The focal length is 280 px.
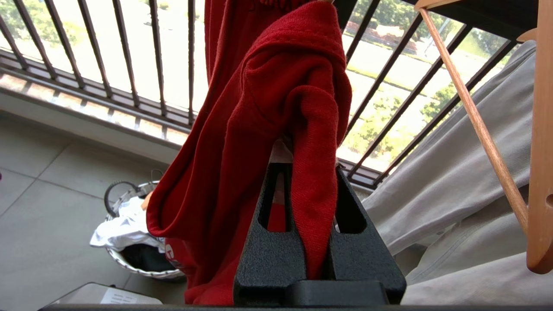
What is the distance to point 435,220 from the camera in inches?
22.09

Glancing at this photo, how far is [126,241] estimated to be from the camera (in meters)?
0.878

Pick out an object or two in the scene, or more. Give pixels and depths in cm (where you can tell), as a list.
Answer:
- grey garment [454, 172]
- white T-shirt [125, 224]: 89.5 cm
